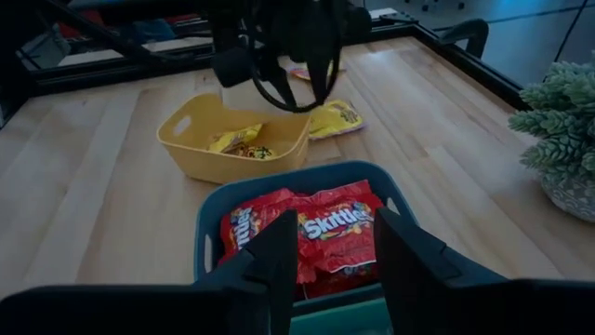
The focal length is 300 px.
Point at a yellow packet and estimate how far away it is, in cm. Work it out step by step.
Location: (228, 140)
Endpoints: (208, 146), (256, 134)
Size in pixels = √((256 - 208)² + (146 - 134)²) = 49 px
Real size ≈ 5.7 cm
Distance = focal length × real size / size in pixels = 300 × 5.7 / 49 = 34.9 cm
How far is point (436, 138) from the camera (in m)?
0.370
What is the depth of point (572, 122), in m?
0.223
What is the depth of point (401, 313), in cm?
7.9
